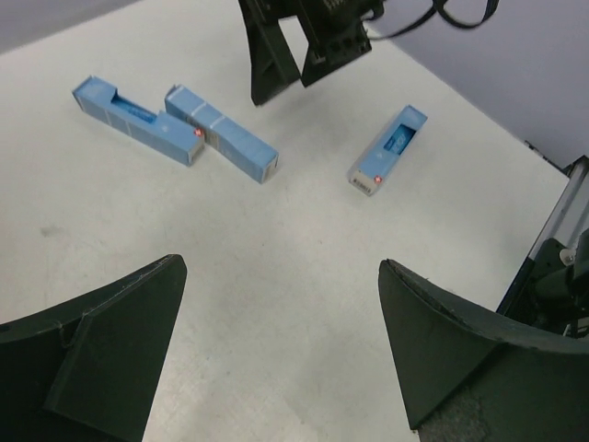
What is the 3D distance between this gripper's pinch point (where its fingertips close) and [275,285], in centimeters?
27.1

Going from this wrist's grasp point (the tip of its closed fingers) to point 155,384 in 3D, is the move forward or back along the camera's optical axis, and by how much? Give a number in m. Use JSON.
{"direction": "back", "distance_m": 0.027}

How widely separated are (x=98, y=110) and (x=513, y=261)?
58.2cm

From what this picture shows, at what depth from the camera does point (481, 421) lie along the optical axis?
2.78 inches

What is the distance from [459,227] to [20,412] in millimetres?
523

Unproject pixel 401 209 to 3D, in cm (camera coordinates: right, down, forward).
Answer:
(15.0, -2.1, 49.7)

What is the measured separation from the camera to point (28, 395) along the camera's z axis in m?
0.064

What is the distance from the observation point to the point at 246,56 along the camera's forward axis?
22.26 inches

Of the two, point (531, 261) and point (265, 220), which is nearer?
point (265, 220)

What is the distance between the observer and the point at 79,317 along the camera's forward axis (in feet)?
0.275

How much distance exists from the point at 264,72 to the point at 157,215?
203 mm

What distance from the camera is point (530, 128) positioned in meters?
0.637

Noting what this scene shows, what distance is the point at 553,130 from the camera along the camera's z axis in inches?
24.27

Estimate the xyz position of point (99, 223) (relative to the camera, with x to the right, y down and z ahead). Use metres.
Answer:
(-0.217, -0.002, 0.405)

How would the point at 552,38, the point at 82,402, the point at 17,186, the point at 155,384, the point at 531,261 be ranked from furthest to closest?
the point at 552,38, the point at 531,261, the point at 17,186, the point at 155,384, the point at 82,402

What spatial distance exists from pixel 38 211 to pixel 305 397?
353 millimetres

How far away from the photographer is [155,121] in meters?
0.440

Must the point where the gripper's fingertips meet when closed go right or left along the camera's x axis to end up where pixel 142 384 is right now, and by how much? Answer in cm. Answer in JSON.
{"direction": "left", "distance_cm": 4.2}

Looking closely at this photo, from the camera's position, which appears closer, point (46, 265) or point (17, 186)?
point (46, 265)

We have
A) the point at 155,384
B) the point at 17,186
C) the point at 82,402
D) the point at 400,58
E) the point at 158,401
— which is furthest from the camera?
the point at 400,58

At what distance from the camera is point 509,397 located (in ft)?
0.198

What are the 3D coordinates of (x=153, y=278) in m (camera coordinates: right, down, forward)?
(-0.046, 0.018, 0.119)

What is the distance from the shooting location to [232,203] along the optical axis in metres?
0.449

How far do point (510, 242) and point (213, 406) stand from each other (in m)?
0.445

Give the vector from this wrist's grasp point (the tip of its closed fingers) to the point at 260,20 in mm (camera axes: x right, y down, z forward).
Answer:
(-21, -188, 151)

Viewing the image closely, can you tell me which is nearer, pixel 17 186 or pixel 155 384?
pixel 155 384

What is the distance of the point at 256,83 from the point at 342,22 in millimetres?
99
